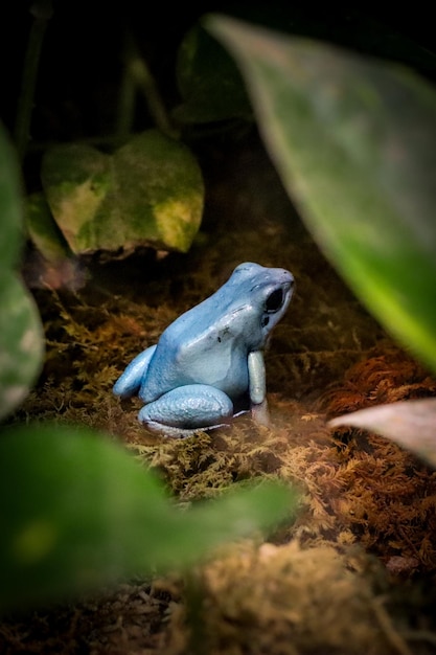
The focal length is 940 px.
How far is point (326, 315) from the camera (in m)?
0.213
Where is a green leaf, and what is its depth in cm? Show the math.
Location: (125, 195)
Edges: (46, 193), (203, 197)
Size in pixels = √((203 - 46)² + (197 - 193)²) = 157 px
Physical size ≈ 3.4 cm
Distance = focal length × physical size / size in pixels = 940 × 3.4 / 157 = 20.4 cm
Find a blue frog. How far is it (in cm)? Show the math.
Location: (211, 356)
Edges: (148, 427), (287, 272)
Size in pixels = √((287 - 148)² + (427 - 272)²) = 208 px
Physical size ≈ 4.1 cm
Distance = focal length × physical size / size in pixels = 940 × 4.1 / 208 = 18.5 cm
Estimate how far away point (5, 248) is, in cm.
12.1
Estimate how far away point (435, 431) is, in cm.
12.7
